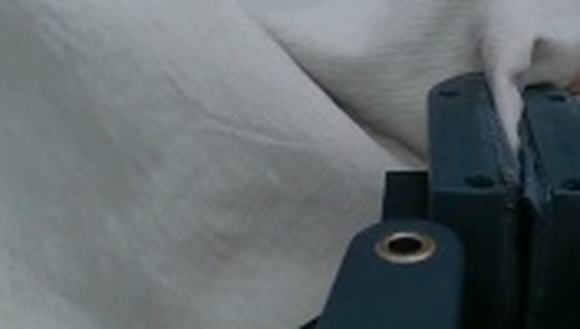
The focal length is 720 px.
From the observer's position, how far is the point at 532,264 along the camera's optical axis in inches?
3.15

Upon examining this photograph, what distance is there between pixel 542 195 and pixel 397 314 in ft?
0.09

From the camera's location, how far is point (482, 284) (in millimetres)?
79

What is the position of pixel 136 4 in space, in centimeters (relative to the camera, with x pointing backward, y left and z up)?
(-13.8, 2.7, 3.0)

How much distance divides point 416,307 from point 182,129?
0.08 m

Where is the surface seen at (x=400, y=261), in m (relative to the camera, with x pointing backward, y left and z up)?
(-0.071, -0.011, -0.010)

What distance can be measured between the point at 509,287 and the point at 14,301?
11.4 cm

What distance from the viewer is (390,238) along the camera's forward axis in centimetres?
7.4

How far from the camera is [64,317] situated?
153 mm

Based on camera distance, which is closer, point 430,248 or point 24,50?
point 430,248

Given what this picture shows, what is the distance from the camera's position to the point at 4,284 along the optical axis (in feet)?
0.54

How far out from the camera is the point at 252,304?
0.13 metres

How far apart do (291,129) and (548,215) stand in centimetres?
5.7

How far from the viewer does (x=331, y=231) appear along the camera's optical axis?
0.13 m

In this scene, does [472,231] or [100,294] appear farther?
[100,294]

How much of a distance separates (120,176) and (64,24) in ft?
0.10

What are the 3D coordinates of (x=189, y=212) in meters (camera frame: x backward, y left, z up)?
(-0.131, 0.017, -0.008)

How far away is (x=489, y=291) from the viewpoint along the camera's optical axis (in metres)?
0.08

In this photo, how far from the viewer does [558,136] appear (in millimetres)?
88

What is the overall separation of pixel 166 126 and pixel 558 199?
0.255 feet
